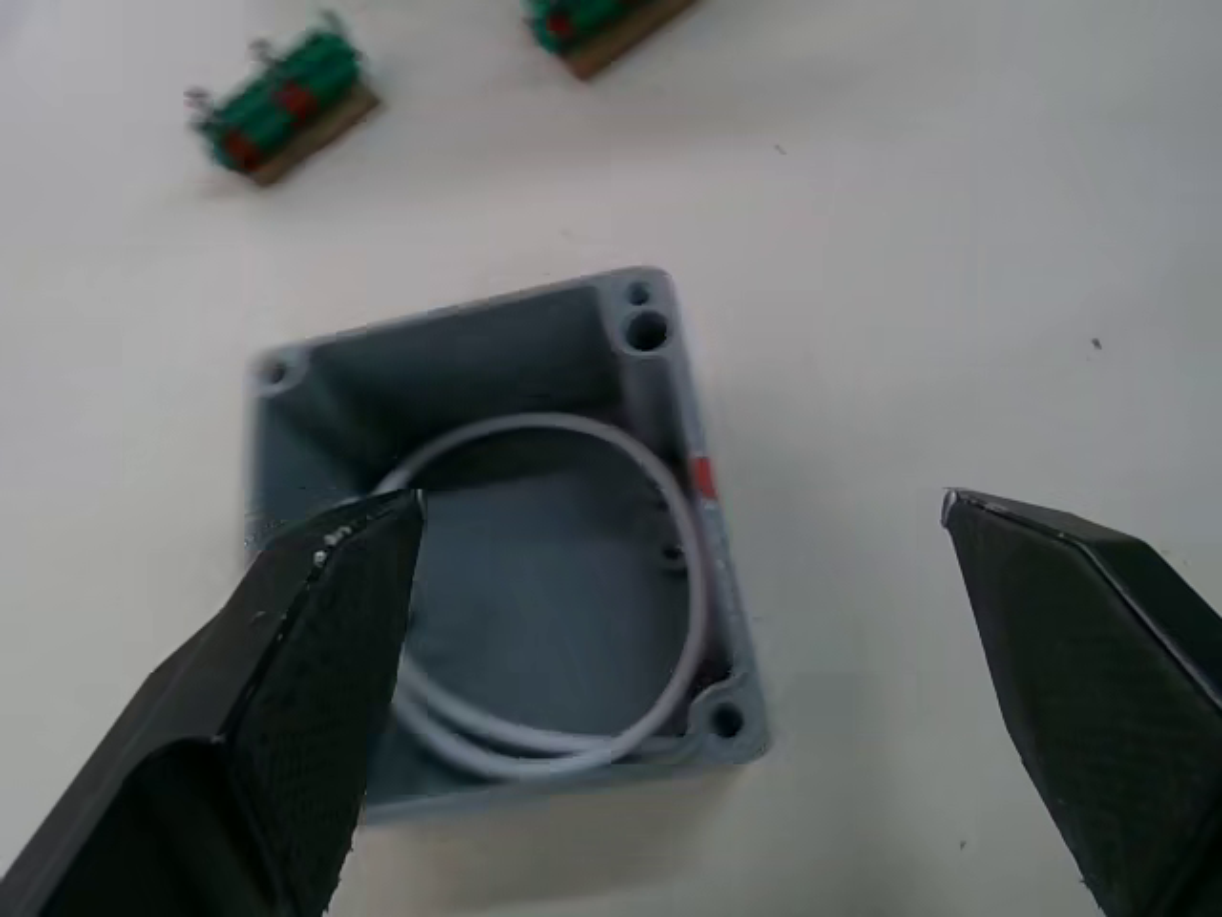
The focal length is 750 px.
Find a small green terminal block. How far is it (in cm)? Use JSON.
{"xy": [308, 94], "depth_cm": 20.3}
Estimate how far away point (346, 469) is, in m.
0.150
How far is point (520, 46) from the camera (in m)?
0.217
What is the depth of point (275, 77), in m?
0.199
